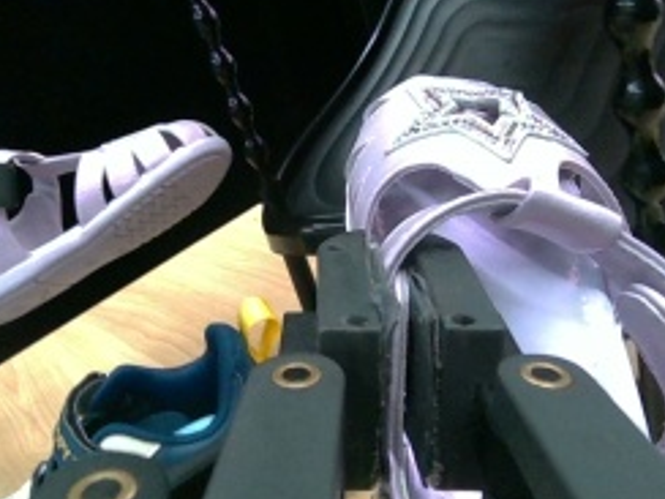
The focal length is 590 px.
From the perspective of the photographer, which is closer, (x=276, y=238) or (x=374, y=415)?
(x=374, y=415)

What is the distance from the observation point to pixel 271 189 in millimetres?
395

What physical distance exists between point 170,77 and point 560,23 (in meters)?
1.066

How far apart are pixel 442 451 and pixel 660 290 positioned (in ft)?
0.207

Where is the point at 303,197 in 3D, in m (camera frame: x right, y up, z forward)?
(-0.019, 0.034, 0.393)

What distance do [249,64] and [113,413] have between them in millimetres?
1215

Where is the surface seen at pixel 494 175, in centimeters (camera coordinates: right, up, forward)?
(3.1, 1.4, 11.3)

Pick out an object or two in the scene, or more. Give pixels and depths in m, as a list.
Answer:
- star-decorated sandal (494, 175): 0.113 m

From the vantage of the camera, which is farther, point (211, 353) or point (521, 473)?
point (211, 353)

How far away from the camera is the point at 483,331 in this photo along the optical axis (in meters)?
0.076

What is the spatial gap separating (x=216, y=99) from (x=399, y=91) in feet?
4.100

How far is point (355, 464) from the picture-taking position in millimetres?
79

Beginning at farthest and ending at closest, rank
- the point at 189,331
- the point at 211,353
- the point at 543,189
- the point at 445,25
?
1. the point at 189,331
2. the point at 445,25
3. the point at 211,353
4. the point at 543,189

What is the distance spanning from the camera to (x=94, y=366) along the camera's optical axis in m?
0.501

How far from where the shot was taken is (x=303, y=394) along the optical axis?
68 mm

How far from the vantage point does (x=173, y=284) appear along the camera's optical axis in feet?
1.942

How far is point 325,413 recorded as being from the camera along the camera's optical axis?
64mm

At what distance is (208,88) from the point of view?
4.355ft
